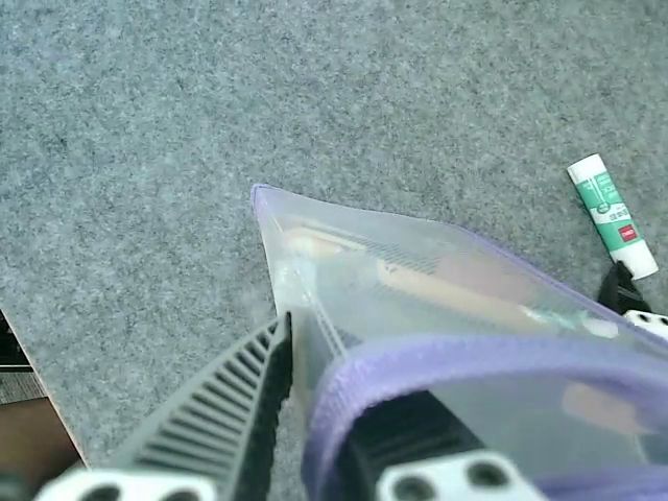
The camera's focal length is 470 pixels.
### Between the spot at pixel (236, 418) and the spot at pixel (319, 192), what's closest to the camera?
spot at pixel (236, 418)

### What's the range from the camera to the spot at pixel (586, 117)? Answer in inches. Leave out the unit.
12.6

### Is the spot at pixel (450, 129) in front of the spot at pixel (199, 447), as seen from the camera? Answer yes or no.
no

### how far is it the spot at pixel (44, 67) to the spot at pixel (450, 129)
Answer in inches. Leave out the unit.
10.5

